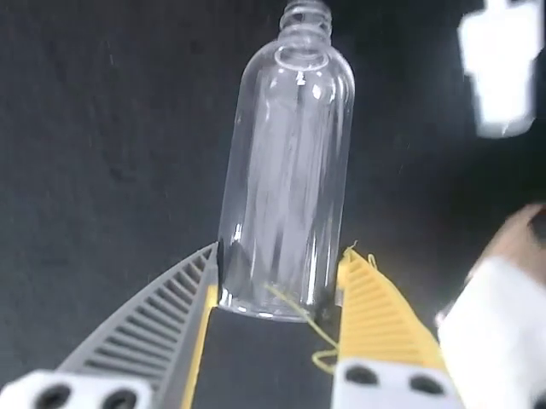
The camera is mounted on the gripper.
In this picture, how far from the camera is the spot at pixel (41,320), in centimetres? 28.8cm
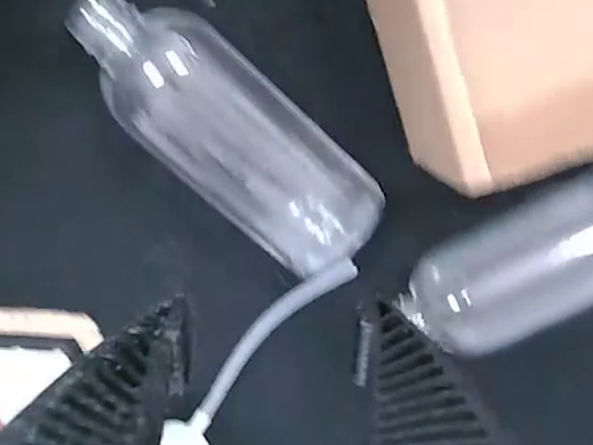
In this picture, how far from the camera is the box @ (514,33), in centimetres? 22.2cm
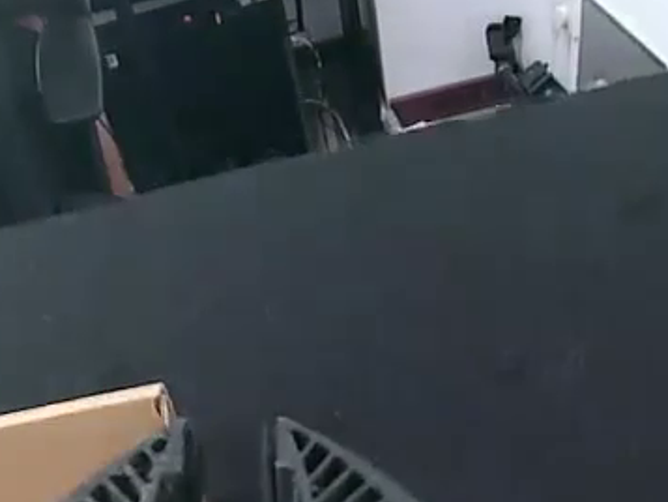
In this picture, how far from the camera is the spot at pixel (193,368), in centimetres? 32.6cm
